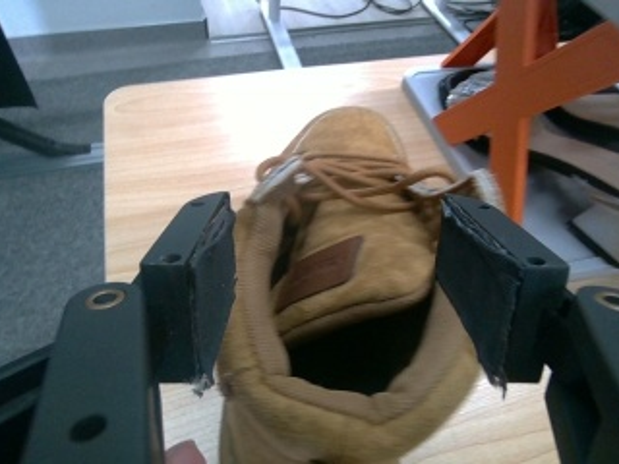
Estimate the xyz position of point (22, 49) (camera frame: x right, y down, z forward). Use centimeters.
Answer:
(-97.0, -61.8, 140.5)

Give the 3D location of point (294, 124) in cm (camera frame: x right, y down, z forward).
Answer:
(-1.3, -9.8, 38.3)

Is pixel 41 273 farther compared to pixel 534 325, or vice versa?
pixel 41 273

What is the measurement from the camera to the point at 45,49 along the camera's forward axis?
4.677 feet

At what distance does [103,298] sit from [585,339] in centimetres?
7.8

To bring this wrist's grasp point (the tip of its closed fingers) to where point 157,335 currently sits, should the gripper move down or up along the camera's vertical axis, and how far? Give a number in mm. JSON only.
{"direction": "down", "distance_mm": 24}

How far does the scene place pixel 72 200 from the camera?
1.074 metres

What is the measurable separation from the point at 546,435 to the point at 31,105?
1258 millimetres

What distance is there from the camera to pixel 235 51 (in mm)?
1552

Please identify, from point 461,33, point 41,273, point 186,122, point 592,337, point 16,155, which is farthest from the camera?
point 461,33

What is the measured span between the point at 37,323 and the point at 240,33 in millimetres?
1254

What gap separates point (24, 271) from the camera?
37.39 inches

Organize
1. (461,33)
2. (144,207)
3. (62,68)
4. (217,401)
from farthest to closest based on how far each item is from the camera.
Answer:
(461,33)
(62,68)
(144,207)
(217,401)

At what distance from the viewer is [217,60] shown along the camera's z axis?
1.505 meters

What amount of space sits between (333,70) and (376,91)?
5.4 centimetres

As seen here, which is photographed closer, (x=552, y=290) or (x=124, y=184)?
(x=552, y=290)

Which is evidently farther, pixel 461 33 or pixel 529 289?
pixel 461 33

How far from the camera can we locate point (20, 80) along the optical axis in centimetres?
100.1

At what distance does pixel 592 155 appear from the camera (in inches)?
12.11

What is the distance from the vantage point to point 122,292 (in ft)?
0.235

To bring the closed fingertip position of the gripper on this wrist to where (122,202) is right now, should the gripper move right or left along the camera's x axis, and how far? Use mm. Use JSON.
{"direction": "left", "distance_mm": 146}

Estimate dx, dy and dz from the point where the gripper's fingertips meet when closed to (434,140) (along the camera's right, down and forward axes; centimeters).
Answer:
(11.0, -8.0, 27.7)

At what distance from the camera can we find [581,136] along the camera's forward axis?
1.269ft

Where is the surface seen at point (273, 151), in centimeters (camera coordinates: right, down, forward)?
(-3.1, -6.9, 36.1)

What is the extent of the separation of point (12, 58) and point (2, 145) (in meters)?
0.302

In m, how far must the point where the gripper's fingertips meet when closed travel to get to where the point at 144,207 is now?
0.245

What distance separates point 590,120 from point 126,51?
1531 millimetres
